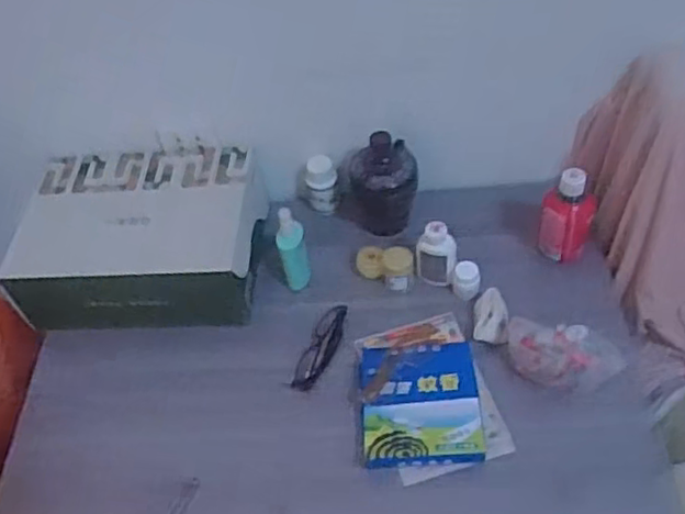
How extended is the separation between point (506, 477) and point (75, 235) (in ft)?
2.202

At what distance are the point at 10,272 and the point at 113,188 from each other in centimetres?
19.9

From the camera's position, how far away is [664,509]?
2.957 ft

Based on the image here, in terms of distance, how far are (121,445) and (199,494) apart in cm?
11.9

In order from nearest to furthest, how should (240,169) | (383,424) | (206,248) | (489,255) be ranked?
(383,424)
(206,248)
(240,169)
(489,255)

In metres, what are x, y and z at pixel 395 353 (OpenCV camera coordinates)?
(0.068, 0.123, 0.929)

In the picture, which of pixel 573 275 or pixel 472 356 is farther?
pixel 573 275

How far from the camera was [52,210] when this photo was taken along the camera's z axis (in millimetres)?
1051

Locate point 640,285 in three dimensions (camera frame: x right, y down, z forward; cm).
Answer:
(43.8, 4.1, 106.6)

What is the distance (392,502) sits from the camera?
858 mm

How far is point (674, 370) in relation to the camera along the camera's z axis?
3.656 feet

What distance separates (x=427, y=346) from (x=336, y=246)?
0.253 meters

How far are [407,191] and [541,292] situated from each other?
28.1 cm

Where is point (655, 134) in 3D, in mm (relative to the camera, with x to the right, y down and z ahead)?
(437, -171, 1012)

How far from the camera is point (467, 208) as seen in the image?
122.3cm

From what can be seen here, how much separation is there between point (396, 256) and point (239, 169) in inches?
10.53

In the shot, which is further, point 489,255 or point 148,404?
point 489,255

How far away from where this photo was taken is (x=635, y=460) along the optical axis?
0.925 metres

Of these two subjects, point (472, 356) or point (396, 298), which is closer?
point (472, 356)

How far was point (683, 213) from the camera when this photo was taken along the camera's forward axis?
1.011 m

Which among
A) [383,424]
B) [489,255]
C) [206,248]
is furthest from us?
[489,255]

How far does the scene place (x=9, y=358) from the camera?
133.7cm

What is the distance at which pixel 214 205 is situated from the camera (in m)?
1.042
